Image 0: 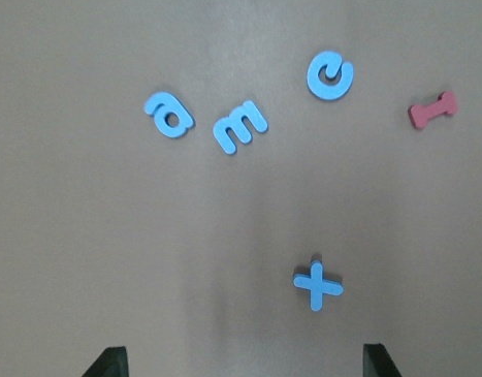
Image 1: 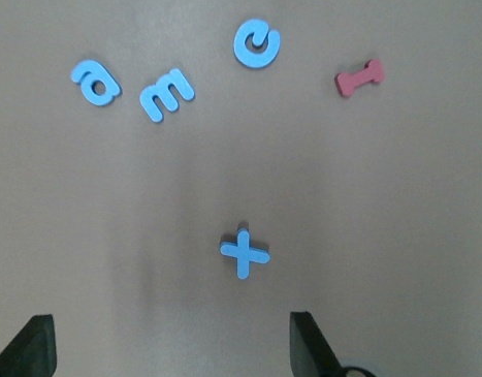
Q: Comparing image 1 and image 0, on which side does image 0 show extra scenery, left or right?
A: Left
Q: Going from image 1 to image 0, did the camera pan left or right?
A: Left
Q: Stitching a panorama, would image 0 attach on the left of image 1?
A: Yes
